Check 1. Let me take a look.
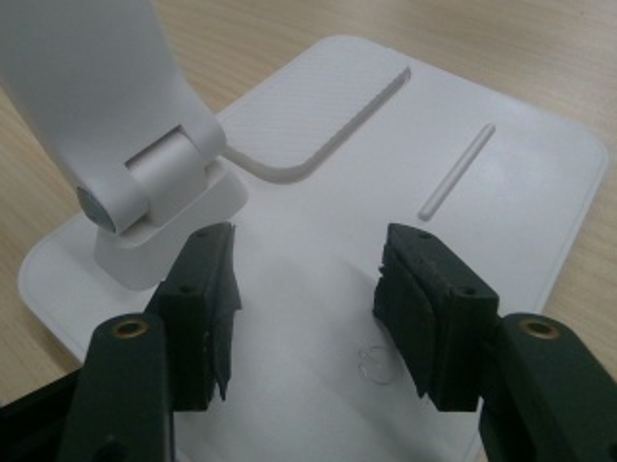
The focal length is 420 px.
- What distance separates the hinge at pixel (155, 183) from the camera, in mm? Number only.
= 100
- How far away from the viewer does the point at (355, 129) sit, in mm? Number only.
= 153
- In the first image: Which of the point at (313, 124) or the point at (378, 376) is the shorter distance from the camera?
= point at (378, 376)
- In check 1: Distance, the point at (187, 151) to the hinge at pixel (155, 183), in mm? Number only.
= 12
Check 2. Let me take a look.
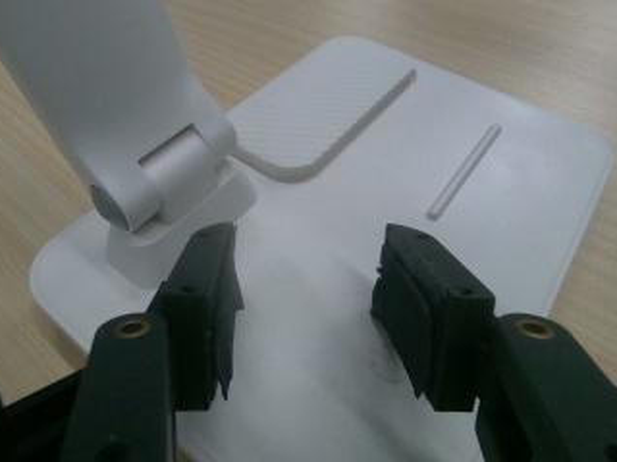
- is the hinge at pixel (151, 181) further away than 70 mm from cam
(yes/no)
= yes
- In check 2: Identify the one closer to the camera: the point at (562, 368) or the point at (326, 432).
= point at (562, 368)
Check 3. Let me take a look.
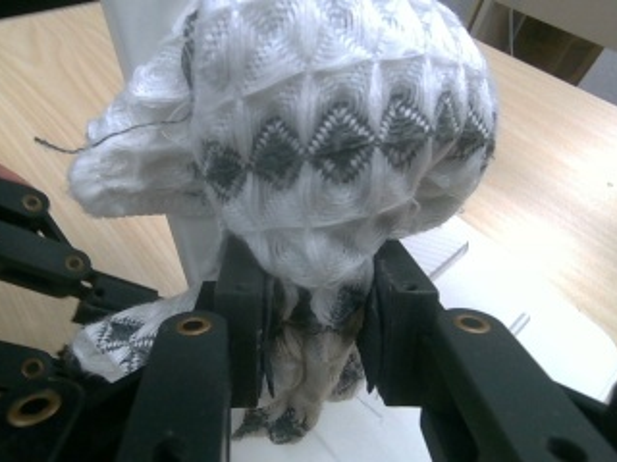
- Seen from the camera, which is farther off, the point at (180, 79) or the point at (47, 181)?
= point at (47, 181)
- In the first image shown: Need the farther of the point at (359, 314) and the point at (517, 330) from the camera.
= point at (359, 314)
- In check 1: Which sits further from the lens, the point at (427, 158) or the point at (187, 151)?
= point at (427, 158)
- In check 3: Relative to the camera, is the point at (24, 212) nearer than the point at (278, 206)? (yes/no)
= no
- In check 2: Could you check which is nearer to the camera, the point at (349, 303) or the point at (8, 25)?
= point at (8, 25)
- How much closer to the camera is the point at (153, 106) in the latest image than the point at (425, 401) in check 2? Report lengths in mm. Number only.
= 24
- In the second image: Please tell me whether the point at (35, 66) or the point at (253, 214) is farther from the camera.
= point at (253, 214)
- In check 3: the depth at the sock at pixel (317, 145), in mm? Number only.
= 65
